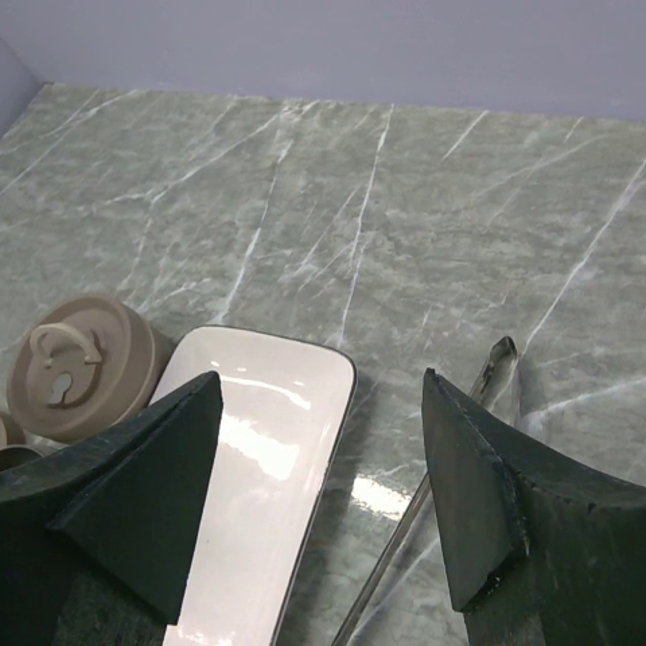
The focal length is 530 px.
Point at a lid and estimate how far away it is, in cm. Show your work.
Position in the image: (82, 366)
Edges: (11, 411), (147, 325)
Apparent size = √((147 - 11)² + (411 - 325)²) = 161 px
True size ≈ 11.9 cm
Depth = focal length × true size / apparent size = 530 × 11.9 / 161 = 39.2 cm
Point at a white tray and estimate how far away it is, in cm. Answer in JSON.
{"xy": [287, 389], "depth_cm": 38.4}
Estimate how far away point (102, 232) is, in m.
0.556
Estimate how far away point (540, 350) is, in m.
0.364
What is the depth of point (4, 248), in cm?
59.4
